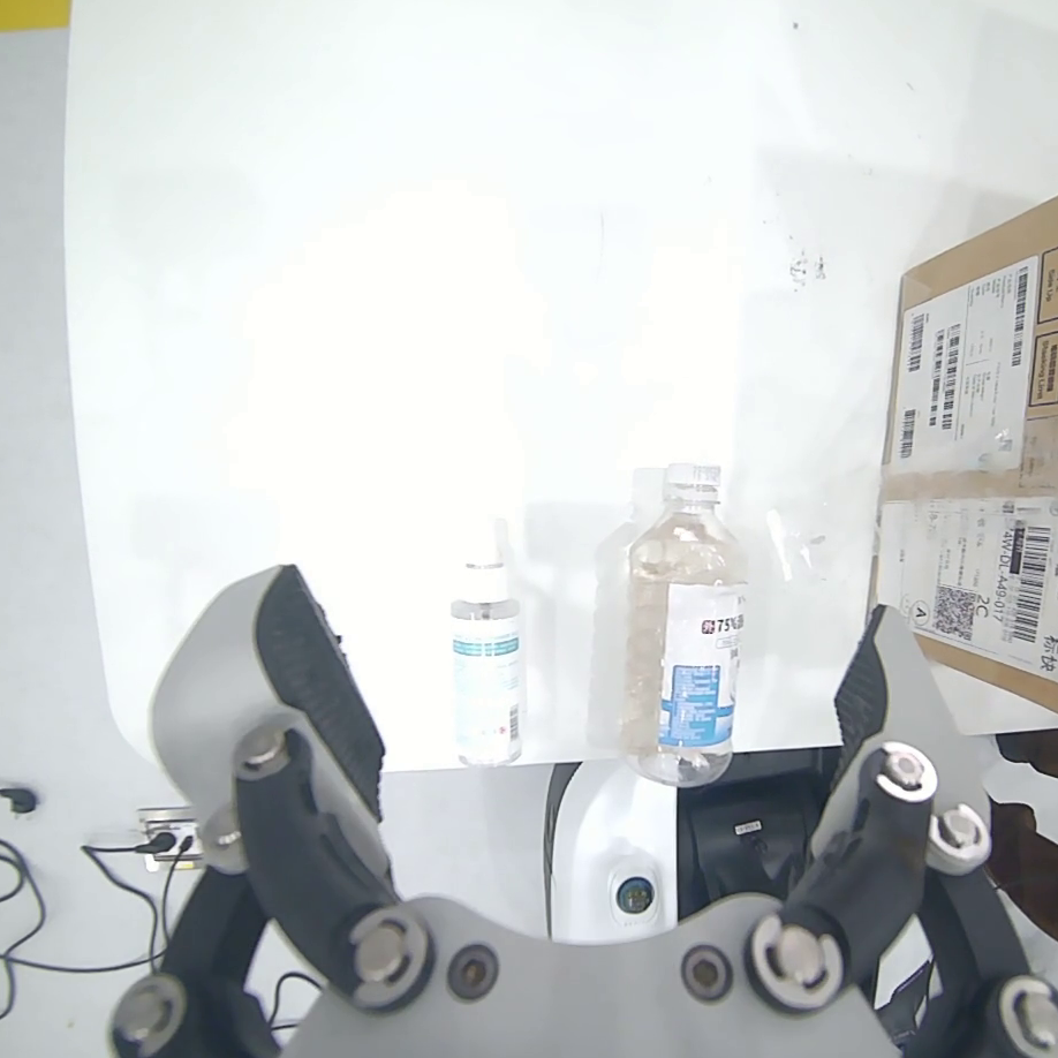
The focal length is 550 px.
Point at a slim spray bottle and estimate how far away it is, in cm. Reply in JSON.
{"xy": [489, 663], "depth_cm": 30.3}
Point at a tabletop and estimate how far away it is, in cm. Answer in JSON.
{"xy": [398, 316], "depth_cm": 29.6}
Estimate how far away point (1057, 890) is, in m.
0.85
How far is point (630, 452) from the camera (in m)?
0.33
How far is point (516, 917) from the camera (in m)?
1.04
